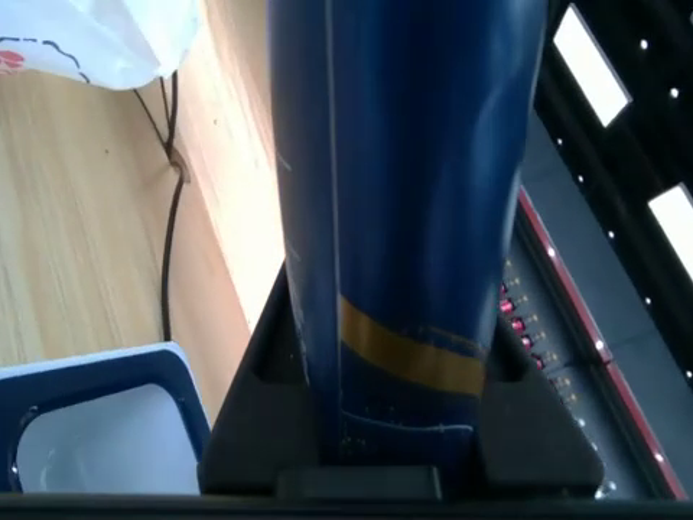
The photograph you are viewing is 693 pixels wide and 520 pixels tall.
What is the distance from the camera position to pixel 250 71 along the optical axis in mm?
504

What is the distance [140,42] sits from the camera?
228 millimetres

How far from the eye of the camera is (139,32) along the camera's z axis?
8.83 inches

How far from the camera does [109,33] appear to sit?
0.213 metres
